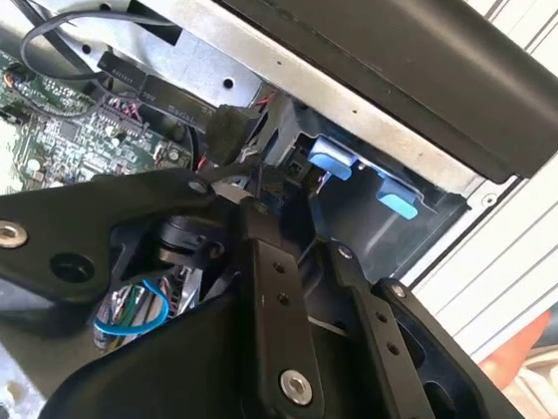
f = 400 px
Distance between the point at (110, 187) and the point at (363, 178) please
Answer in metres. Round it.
0.17 m.

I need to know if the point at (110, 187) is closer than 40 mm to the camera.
No.

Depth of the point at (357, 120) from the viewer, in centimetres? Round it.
12 cm.

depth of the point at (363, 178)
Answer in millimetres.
233 mm.

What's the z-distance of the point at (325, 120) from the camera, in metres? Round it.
0.14 m.

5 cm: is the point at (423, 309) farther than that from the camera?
Yes.

